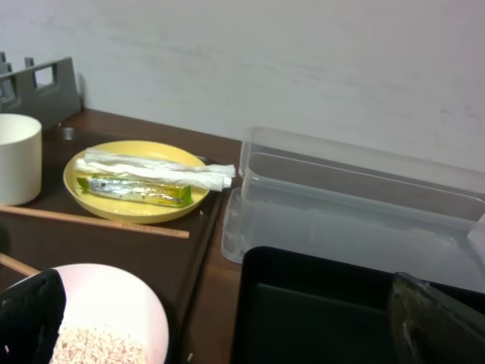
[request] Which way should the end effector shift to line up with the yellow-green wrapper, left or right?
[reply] left
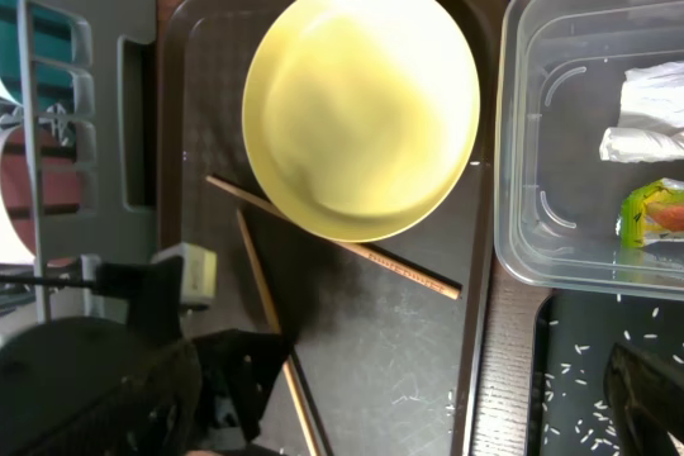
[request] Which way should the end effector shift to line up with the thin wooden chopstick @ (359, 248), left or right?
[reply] left
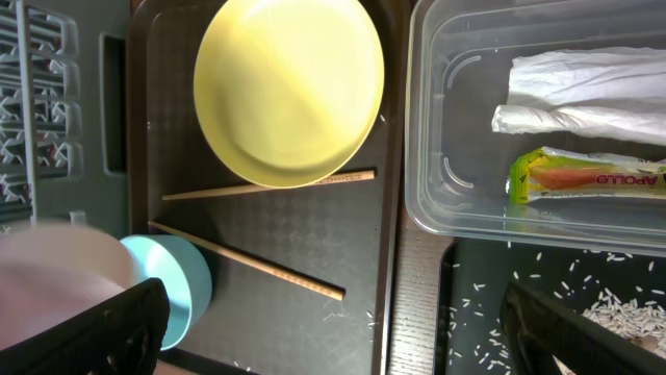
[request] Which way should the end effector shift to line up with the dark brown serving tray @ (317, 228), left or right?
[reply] left
